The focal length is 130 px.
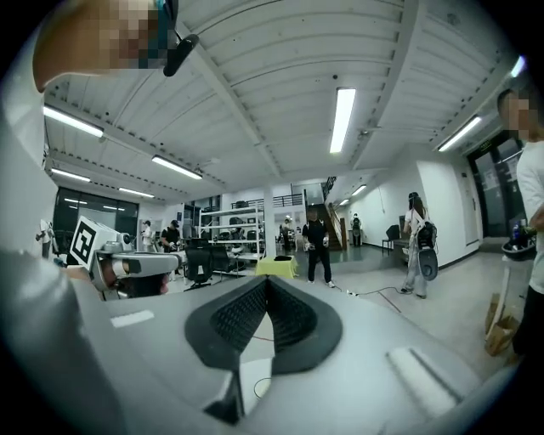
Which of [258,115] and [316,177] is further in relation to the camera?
[316,177]

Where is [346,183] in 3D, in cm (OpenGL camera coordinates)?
(285.3, 119.4, -436.3)

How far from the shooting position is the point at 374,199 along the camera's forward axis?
389.1 centimetres

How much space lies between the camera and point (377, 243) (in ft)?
12.837

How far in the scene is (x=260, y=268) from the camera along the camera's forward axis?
7.610 ft

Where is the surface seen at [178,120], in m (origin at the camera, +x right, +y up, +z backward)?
(-1.445, 1.501, -1.515)

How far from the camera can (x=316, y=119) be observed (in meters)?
1.780

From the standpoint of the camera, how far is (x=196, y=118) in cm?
157.6

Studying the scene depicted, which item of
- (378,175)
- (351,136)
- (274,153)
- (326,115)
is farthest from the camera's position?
(378,175)

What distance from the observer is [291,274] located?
217.8cm

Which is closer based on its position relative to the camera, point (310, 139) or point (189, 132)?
point (189, 132)

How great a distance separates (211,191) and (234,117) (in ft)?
10.592

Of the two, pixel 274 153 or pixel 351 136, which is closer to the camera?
pixel 351 136

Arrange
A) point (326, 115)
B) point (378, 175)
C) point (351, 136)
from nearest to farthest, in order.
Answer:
point (326, 115)
point (351, 136)
point (378, 175)

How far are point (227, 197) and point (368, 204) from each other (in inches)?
223.65

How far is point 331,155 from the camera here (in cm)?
279.7

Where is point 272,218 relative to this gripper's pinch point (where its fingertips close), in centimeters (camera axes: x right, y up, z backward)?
(7.0, -6.0, -363.8)

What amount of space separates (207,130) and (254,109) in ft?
2.959

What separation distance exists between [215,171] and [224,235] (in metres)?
1.915

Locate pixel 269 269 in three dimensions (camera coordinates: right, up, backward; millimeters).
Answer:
(-7, -1018, -2283)

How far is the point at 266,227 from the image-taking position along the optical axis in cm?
367.9

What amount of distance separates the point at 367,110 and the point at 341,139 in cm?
73.0

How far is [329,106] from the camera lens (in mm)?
1503

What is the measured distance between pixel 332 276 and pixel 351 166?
2933 mm

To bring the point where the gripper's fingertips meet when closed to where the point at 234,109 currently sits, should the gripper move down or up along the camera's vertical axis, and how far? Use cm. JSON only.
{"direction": "up", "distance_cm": 140.4}

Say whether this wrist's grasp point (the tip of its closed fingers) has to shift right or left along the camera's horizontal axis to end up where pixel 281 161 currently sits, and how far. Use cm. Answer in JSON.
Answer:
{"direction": "right", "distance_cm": 29.8}

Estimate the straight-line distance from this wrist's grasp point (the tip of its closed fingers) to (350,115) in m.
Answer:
1.988
